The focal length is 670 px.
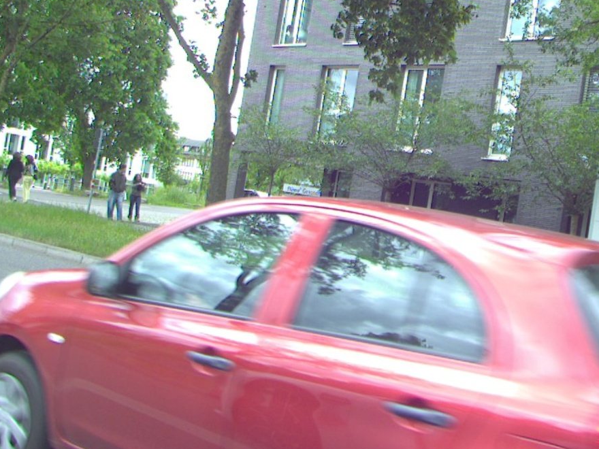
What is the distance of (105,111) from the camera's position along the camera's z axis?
126 ft

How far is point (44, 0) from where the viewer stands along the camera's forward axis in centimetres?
1727

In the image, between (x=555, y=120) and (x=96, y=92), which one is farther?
(x=96, y=92)

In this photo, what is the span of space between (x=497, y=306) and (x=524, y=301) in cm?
13

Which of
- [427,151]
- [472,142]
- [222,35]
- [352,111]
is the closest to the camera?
[222,35]

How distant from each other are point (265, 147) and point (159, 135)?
16.4 meters

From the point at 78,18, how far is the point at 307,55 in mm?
9437

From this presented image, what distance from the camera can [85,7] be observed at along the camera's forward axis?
17.7m

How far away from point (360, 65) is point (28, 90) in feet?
56.0

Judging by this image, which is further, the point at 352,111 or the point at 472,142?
the point at 352,111

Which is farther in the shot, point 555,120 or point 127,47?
point 127,47

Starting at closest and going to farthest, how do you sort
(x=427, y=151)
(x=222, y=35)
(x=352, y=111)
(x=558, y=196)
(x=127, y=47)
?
(x=222, y=35) < (x=558, y=196) < (x=352, y=111) < (x=427, y=151) < (x=127, y=47)

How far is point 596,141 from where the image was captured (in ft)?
44.3

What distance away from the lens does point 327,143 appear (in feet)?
62.6

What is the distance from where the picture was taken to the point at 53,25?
19456mm

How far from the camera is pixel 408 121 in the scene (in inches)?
685

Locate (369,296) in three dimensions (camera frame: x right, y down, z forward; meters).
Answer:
(0.41, 0.41, 3.90)

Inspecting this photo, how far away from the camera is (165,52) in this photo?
37751 millimetres

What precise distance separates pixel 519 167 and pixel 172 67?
26723 mm

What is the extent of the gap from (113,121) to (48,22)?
56.0ft

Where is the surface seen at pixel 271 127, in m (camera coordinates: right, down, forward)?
(-0.83, -3.01, 21.83)

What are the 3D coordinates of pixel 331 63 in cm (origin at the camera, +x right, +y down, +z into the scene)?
(119, -549, 2379)

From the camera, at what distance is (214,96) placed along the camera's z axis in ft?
40.4
